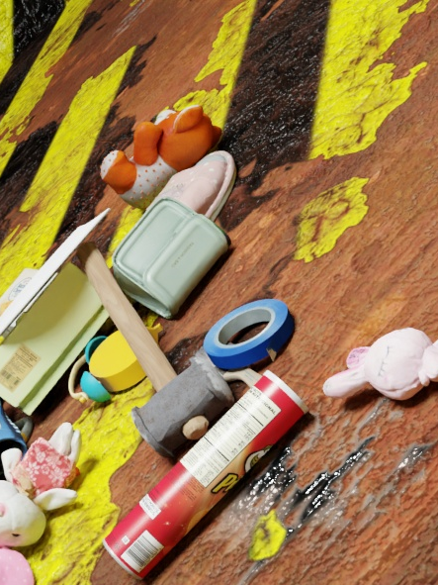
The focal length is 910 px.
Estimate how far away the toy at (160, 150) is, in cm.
132.1
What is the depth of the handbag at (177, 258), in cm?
110.5
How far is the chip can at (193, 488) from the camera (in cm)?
81.7
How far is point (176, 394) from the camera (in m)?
0.97
